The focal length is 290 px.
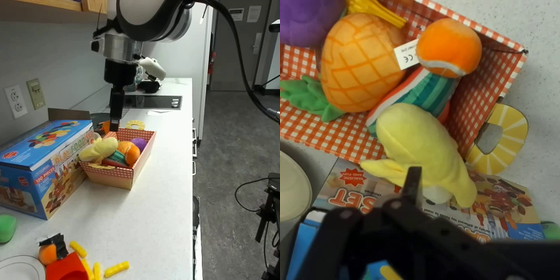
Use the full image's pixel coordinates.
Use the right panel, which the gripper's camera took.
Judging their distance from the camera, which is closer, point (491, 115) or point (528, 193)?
point (491, 115)

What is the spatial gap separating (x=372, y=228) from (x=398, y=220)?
13 millimetres

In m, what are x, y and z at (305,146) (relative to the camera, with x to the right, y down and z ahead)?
(-0.168, 0.010, 0.435)

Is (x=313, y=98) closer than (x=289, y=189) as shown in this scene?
Yes

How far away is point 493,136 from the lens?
283 mm

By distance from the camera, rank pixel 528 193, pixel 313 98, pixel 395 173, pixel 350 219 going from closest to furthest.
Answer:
1. pixel 350 219
2. pixel 395 173
3. pixel 313 98
4. pixel 528 193

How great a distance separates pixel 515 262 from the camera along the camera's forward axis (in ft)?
0.27

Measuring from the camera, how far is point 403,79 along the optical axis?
0.28 meters

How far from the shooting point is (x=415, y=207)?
0.377 feet

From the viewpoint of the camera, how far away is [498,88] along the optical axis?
0.26 metres

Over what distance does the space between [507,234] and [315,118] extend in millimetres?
260

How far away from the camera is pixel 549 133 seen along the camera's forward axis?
0.38 m

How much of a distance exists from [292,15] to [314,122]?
0.359 ft

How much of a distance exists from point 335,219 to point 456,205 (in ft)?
0.81

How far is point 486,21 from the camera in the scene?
31.9 cm

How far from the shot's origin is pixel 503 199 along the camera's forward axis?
0.38 m

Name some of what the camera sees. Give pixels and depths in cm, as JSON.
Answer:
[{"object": "basket", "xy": [485, 87], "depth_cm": 28.5}, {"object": "watermelon plush", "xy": [430, 92], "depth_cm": 26.1}, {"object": "banana plush toy", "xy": [419, 141], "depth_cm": 24.0}]

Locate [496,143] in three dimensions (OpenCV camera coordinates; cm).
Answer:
(7.7, 0.4, 28.3)
